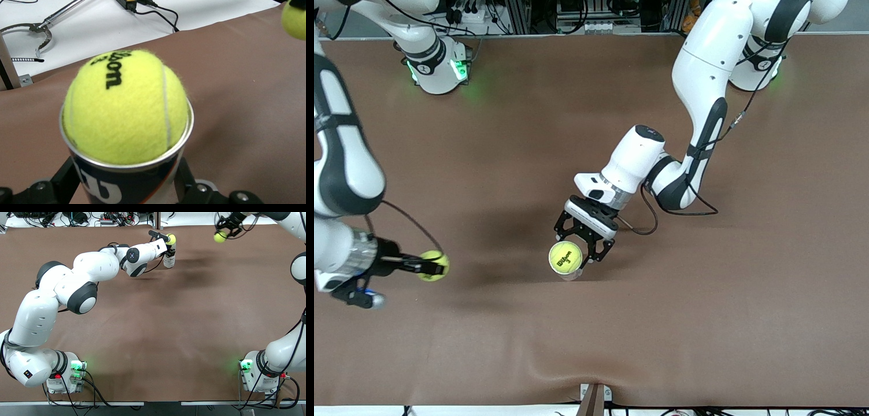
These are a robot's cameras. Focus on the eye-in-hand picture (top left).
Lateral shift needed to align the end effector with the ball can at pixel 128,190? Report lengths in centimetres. Right 0.4 centimetres.
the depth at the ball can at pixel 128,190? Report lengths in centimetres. 10.5 centimetres.
